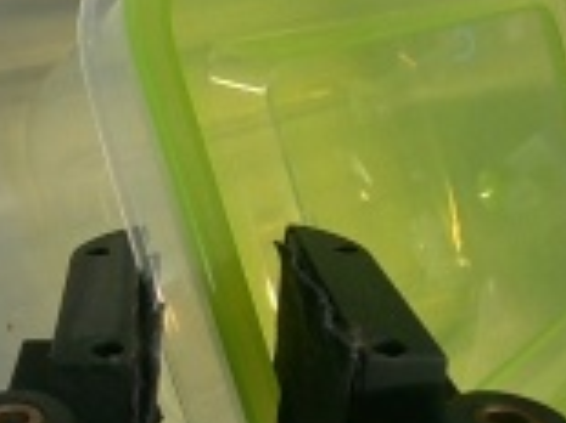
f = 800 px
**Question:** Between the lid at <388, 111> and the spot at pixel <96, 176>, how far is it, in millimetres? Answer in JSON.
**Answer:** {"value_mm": 71}

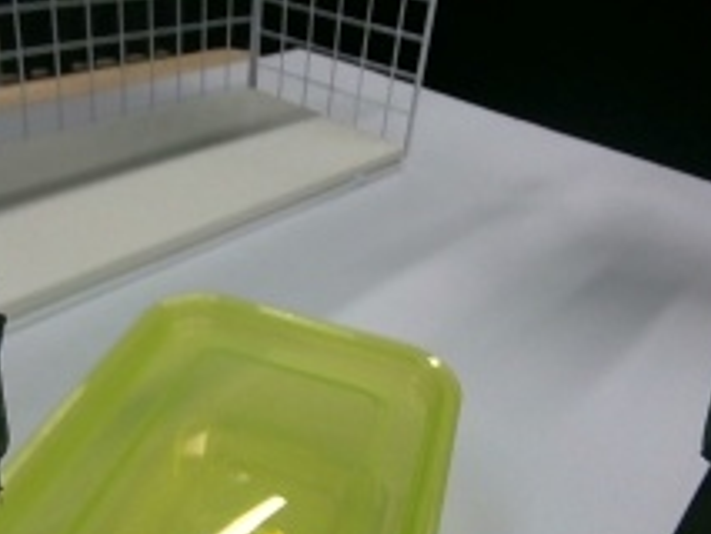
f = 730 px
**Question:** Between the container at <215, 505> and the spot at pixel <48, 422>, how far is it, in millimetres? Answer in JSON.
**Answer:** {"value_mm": 68}

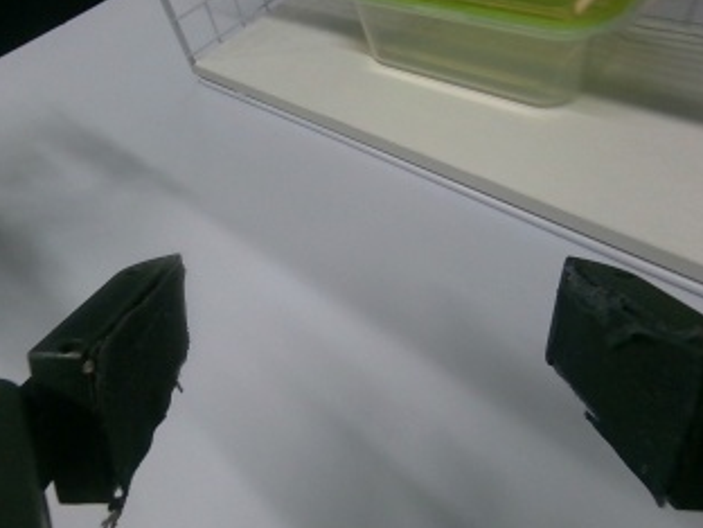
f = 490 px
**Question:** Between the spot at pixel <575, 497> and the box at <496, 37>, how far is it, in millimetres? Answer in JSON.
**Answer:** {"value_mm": 199}

